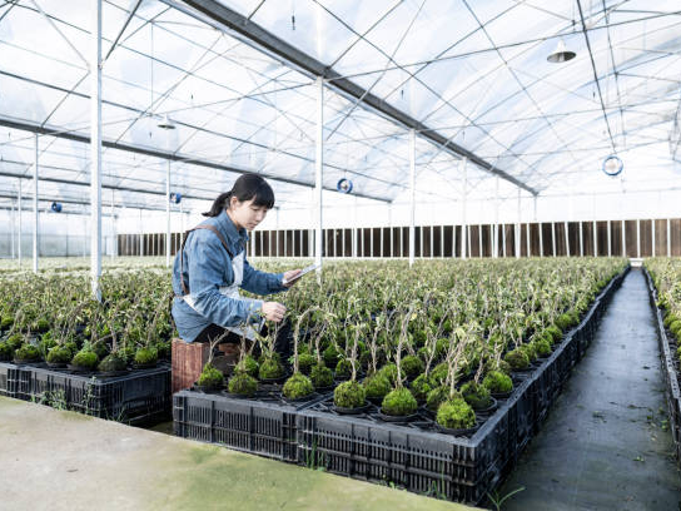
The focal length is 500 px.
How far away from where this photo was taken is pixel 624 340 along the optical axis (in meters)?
7.35

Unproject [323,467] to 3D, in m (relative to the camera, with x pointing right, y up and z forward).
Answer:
(-0.09, -1.15, 2.72)

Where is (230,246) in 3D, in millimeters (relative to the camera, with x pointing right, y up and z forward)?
(-746, 64, 3447)

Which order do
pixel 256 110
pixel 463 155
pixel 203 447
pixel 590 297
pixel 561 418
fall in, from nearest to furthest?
pixel 203 447, pixel 561 418, pixel 590 297, pixel 256 110, pixel 463 155

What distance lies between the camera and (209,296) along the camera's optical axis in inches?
126

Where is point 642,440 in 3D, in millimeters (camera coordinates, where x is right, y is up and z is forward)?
(2153, -1315, 3547)

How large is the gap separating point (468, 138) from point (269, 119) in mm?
8696

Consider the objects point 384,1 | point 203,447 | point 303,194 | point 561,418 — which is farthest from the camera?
point 303,194

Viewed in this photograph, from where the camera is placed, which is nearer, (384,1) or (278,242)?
(384,1)

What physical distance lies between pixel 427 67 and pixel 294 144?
9.25 m

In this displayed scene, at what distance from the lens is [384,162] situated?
91.8 feet

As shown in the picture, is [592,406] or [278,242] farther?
[278,242]

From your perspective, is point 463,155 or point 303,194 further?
point 303,194

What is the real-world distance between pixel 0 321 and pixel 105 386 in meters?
3.62

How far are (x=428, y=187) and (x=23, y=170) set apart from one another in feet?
80.4

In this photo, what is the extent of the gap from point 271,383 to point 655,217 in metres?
34.5

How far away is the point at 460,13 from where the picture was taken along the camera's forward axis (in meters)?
11.8

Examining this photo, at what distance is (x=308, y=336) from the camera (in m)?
5.37

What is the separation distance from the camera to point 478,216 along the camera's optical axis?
122ft

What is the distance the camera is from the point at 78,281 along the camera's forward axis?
9289 mm

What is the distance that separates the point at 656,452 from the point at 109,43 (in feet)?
46.1

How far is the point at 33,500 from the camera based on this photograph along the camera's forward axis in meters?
2.12

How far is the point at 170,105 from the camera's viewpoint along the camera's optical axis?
16.4 meters
